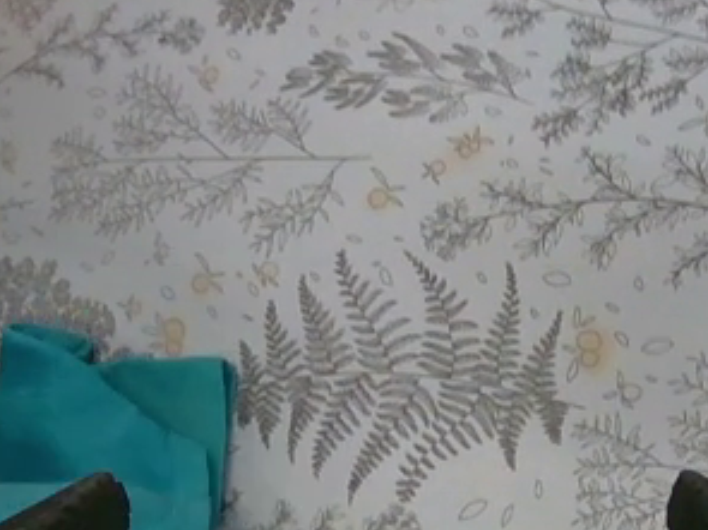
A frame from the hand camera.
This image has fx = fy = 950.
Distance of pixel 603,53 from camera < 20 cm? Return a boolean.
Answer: false
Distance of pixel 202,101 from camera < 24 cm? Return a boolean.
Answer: false
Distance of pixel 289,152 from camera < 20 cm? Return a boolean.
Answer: false
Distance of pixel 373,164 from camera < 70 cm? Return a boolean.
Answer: true
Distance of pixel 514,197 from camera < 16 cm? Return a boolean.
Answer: false
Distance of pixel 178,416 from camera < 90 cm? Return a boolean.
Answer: true
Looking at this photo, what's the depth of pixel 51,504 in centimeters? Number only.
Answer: 12.6
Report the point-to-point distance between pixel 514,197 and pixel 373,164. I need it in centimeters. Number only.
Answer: 6.3
